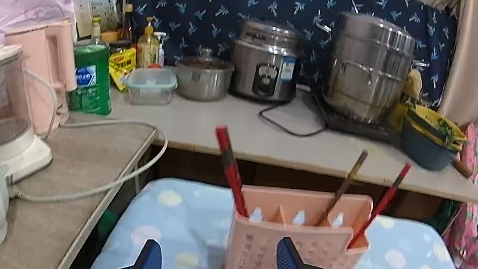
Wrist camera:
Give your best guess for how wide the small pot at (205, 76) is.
6.6 inches.
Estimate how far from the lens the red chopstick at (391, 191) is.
12.4 inches.
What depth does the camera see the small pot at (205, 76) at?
30.8 inches.
